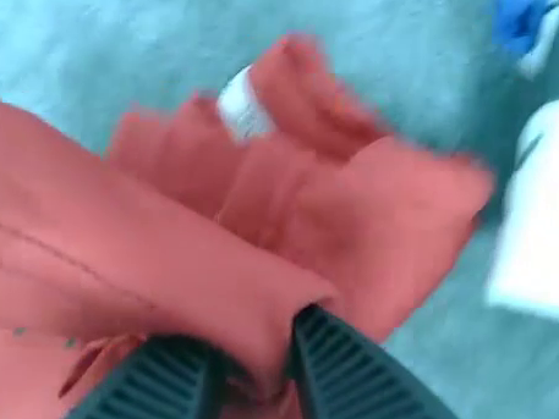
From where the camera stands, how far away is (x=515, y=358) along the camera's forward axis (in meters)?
0.187

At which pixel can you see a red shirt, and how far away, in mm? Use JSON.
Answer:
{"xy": [308, 211], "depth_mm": 152}

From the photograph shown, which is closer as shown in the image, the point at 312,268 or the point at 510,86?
the point at 312,268

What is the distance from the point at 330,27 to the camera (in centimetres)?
20.6

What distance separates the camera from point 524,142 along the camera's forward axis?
0.150 metres

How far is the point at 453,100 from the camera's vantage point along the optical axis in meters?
0.200

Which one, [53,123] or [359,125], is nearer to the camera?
[359,125]

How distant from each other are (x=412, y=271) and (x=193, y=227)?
6.0cm

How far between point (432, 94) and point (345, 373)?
0.131 metres

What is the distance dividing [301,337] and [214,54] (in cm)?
12.9

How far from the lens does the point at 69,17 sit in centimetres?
21.2

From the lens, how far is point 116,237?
110 mm

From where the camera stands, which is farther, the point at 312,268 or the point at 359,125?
the point at 359,125

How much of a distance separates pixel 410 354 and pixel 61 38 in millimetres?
172

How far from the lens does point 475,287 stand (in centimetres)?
19.1

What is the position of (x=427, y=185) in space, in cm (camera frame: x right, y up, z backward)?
(3.9, 0.6, -14.5)

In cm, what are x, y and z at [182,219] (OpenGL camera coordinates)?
(-2.1, -0.2, -11.9)

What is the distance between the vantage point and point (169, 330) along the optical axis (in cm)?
11.1
